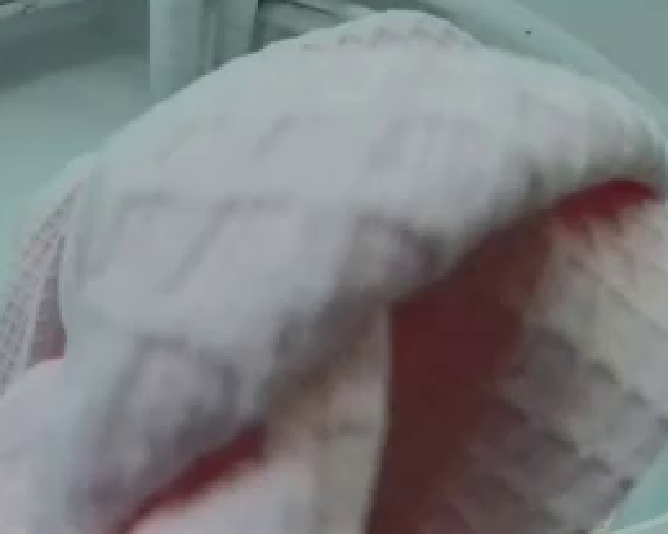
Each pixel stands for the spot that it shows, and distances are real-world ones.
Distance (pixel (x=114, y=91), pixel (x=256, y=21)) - 494 millimeters
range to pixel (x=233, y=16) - 949 millimeters
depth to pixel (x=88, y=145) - 860 millimeters
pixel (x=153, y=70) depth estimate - 898 millimeters
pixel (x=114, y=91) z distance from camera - 1079 millimeters
